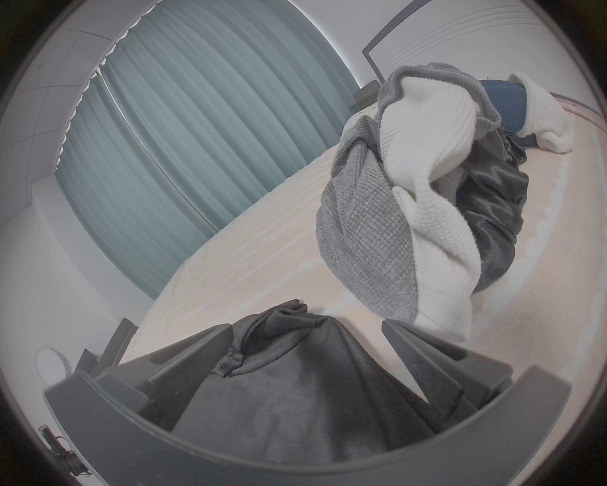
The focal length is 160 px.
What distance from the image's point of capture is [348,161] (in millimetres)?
134

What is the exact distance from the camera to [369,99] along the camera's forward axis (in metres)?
0.845

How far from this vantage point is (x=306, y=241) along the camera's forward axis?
253 millimetres

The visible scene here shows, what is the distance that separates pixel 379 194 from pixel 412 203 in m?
0.024

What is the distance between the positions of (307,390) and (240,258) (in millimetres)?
339

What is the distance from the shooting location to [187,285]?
545mm

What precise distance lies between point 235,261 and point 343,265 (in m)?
0.327

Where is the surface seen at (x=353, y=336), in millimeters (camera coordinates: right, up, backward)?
(37, -68, -107)

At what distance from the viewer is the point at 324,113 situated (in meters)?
1.128

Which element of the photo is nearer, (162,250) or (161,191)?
(161,191)

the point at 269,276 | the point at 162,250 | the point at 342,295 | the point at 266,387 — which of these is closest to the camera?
the point at 266,387

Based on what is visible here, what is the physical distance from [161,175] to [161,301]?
1077 mm

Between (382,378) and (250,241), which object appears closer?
(382,378)

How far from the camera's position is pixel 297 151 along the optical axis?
1.215 m

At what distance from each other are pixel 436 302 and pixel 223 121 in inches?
59.40

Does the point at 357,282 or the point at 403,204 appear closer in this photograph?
the point at 403,204

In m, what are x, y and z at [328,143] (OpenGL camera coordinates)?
(0.219, 0.846, -1.249)

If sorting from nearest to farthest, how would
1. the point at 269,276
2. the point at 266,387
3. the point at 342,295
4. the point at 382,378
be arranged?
the point at 382,378 → the point at 266,387 → the point at 342,295 → the point at 269,276

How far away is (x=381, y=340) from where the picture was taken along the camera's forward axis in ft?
0.315

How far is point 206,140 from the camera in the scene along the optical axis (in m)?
1.044

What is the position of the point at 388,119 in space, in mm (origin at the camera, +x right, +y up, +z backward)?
(60, 88, -91)

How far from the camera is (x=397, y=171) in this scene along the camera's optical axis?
8.0cm

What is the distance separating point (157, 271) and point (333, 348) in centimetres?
226.0
